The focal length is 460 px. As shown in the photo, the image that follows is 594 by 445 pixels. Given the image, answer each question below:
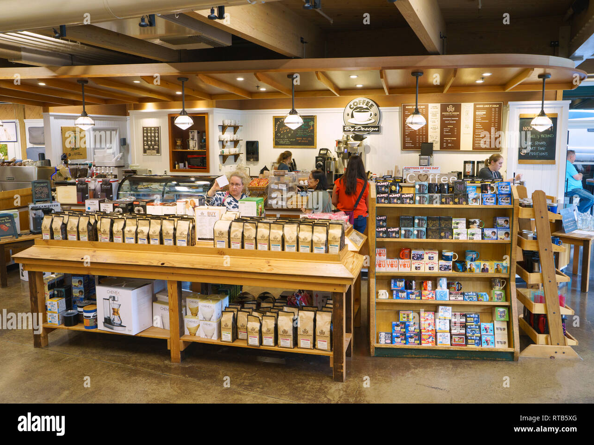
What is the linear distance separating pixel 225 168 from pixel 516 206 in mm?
6436

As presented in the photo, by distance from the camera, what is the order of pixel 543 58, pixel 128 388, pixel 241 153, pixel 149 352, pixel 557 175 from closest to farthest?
pixel 128 388
pixel 149 352
pixel 543 58
pixel 557 175
pixel 241 153

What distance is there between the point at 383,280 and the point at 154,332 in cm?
213

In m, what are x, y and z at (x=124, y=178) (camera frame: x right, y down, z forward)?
(-2.51, -0.65, 6.72)

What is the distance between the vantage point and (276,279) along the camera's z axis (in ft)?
11.9

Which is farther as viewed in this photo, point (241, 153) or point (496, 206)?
point (241, 153)

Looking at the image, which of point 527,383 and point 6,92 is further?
point 6,92

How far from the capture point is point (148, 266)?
3.86 m

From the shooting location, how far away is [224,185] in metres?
4.97

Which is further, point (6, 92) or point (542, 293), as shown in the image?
point (6, 92)

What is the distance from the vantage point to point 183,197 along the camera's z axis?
248 inches

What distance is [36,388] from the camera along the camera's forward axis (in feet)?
11.7

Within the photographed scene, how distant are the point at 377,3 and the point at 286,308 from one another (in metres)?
4.22

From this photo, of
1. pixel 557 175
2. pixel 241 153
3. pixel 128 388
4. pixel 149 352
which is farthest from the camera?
pixel 241 153

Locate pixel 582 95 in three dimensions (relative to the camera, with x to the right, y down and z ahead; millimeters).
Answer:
(7543, -3353, 12191)

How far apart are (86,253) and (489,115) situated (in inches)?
267

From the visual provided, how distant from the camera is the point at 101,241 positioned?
164 inches

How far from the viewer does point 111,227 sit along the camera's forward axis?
4141 mm

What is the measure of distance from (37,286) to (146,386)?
159 centimetres

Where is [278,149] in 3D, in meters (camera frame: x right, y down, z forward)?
(-0.38, -1.47, 9.30)

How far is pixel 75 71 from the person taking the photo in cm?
664

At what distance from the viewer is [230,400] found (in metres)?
3.39
